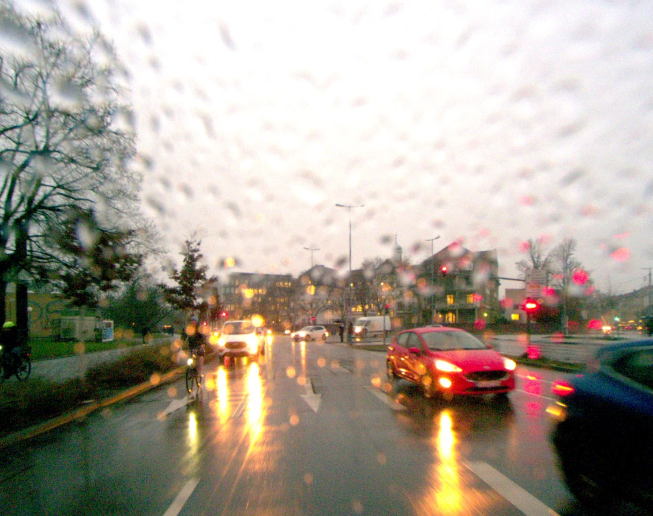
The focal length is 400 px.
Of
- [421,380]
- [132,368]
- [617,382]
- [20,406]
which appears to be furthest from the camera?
[132,368]

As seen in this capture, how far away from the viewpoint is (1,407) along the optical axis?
5.72 metres

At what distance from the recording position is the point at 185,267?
68.2ft

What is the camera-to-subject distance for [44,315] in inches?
1918

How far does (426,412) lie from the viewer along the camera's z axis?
7.35m

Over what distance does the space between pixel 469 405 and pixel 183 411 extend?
5808 millimetres

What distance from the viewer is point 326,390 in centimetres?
1000

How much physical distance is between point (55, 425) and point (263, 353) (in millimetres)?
15550

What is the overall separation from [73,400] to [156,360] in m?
6.04

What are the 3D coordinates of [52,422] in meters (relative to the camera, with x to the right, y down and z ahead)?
(-5.00, 2.94, 6.64)

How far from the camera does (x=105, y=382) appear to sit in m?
9.95

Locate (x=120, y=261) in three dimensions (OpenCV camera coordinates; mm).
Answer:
(-4848, 95, 9290)

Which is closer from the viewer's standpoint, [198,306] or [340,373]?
[340,373]

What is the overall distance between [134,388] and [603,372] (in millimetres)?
10730

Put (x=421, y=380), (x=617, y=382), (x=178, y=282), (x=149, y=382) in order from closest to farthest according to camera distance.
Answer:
(x=617, y=382) → (x=421, y=380) → (x=149, y=382) → (x=178, y=282)

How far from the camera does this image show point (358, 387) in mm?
10282

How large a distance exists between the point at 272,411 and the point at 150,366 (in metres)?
6.99

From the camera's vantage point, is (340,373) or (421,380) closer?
(421,380)

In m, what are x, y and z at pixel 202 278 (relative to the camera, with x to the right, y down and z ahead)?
(-6.54, 1.09, 20.89)

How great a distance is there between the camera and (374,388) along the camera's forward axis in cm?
1005

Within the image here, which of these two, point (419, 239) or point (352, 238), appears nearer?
point (419, 239)

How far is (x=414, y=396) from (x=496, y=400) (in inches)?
81.9

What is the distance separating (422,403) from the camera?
808cm
